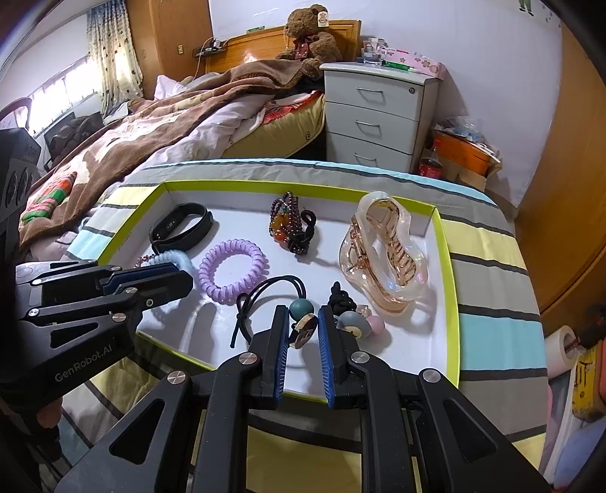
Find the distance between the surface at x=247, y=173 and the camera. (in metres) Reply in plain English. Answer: I'd estimate 0.27 m.
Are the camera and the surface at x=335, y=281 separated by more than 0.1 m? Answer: Yep
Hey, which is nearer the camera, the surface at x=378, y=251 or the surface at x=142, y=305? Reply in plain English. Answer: Looks like the surface at x=142, y=305.
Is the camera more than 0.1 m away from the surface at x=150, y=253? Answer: Yep
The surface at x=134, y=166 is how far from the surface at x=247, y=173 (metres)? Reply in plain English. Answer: About 0.45 m, straight-line.
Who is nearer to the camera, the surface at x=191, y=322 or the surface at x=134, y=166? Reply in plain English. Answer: That's the surface at x=191, y=322.
